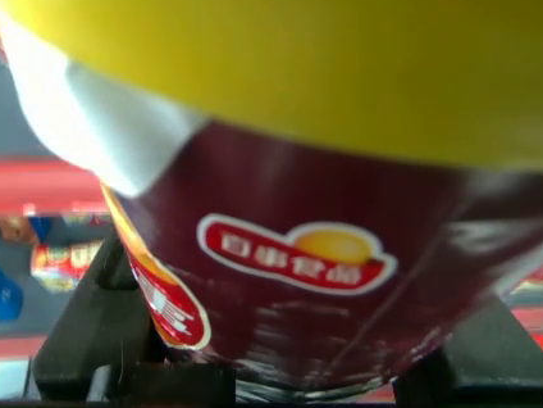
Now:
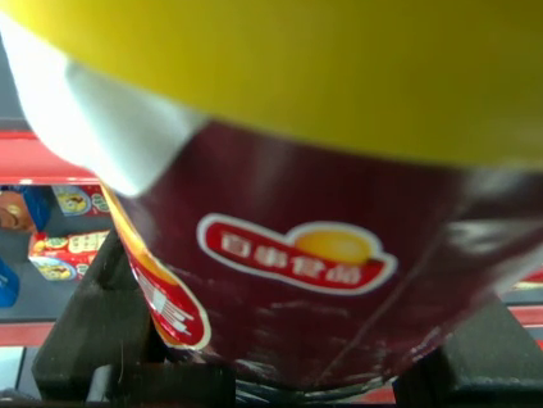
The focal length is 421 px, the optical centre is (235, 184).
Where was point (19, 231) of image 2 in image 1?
[21, 243]
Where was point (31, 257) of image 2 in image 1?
[33, 271]
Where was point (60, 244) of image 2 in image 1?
[62, 258]
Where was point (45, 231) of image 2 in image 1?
[47, 241]
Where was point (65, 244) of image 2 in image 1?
[67, 257]
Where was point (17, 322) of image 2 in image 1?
[21, 334]
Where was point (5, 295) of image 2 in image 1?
[9, 310]
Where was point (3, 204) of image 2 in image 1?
[3, 216]
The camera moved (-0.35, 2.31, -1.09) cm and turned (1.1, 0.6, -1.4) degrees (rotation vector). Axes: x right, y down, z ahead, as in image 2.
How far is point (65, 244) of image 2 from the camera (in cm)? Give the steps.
Same point in image 1: (67, 257)
Lens distortion: small
Without the rotation = (67, 257) rotated by (-1.1, -0.6, 1.4) degrees = (59, 261)
Disparity in y = 261 − 244 = 17 px
Pixels from centre = 261 − 184 = 77 px
Depth = (focal length × move down − pixels from centre × move ahead) / disparity = (421 × 2.31 − 77 × (-1.09)) / 17 = (972.51 − (-83.93)) / 17 = 1056.44 / 17 = 62.1 cm
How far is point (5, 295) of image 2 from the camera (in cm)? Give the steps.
Same point in image 1: (9, 310)
Lens distortion: small
Without the rotation = (9, 310) rotated by (-1.1, -0.6, 1.4) degrees = (-1, 314)
Disparity in y = 314 − 295 = 19 px
Pixels from centre = 314 − 184 = 130 px
Depth = (focal length × move down − pixels from centre × move ahead) / disparity = (421 × 2.31 − 130 × (-1.09)) / 19 = (972.51 − (-141.7)) / 19 = 1114.21 / 19 = 58.6 cm
